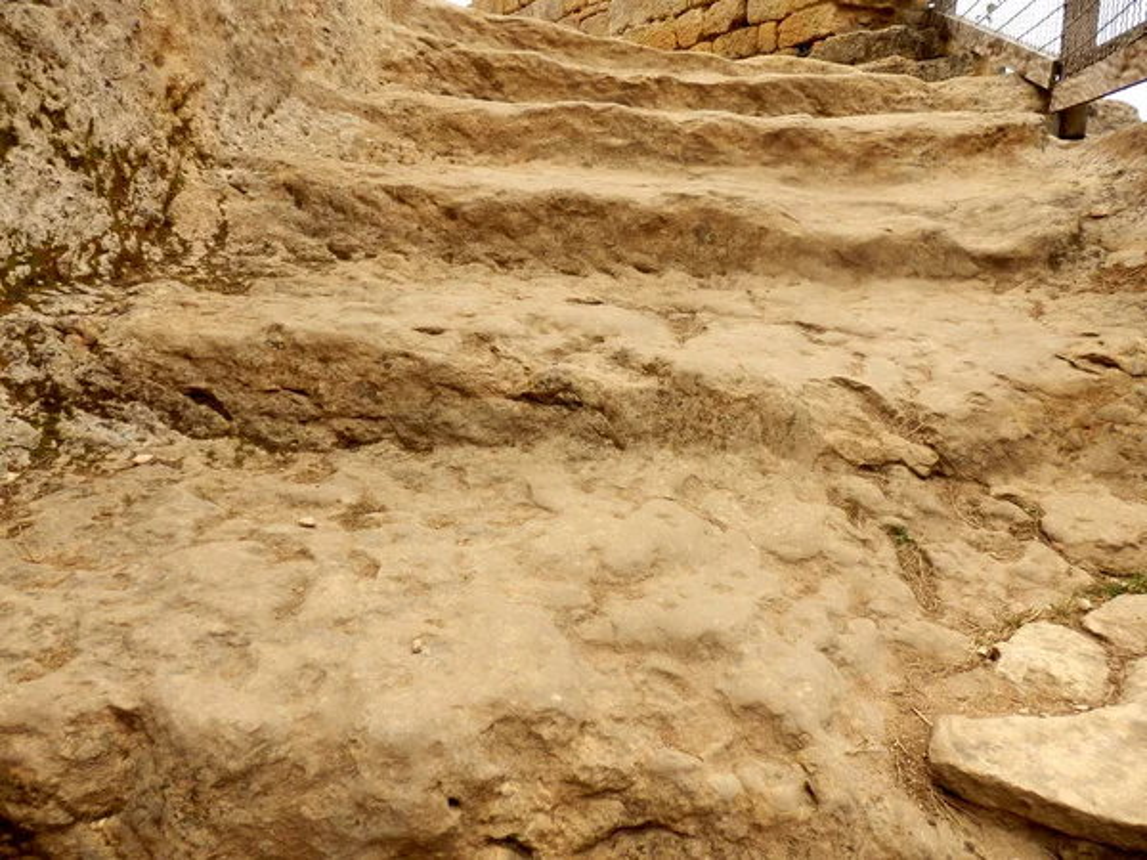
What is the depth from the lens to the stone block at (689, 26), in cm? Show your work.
Opposite edges: (691, 9), (686, 49)
Physical size across the view ≈ 39.8 cm
Size in the image = √((691 − 686)² + (49 − 9)²) = 40 px
Focal length ≈ 780 px
Distance = focal length × physical size / size in the image = 780 × 39.8 / 40 = 776.1 cm
